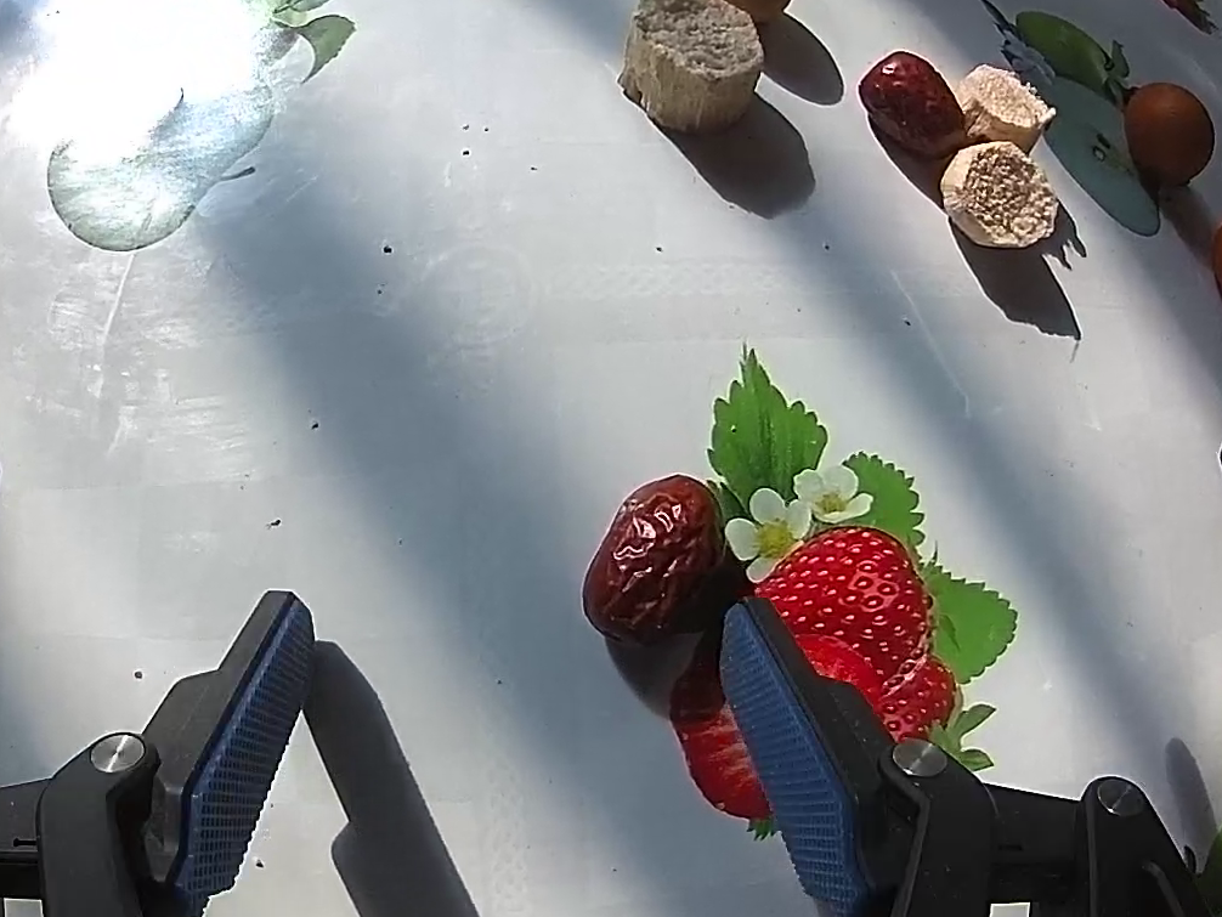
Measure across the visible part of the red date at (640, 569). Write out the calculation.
Actual size ≈ 2.4 cm
Opposite edges: (582, 590), (724, 539)
Size in pixels = sqrt((724 - 582)^2 + (590 - 539)^2) = 151 px
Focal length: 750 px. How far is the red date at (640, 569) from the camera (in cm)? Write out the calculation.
Distance from the camera = focal length * actual size / size in pixels = 750 * 2.4 / 151 = 11.9 cm
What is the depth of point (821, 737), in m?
0.079
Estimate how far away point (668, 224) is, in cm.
14.7
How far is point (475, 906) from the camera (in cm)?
11.0
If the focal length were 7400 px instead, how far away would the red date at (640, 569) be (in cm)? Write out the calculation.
Distance from the camera = focal length * actual size / size in pixels = 7400 * 2.4 / 151 = 117.6 cm
